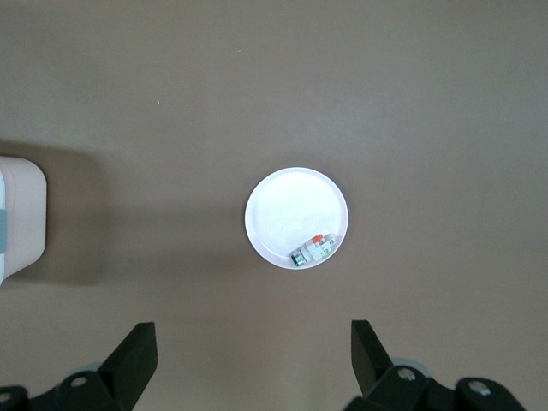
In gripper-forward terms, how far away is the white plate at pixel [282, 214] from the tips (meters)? 0.441 m
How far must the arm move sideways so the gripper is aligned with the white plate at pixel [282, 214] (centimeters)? 2.8 cm right
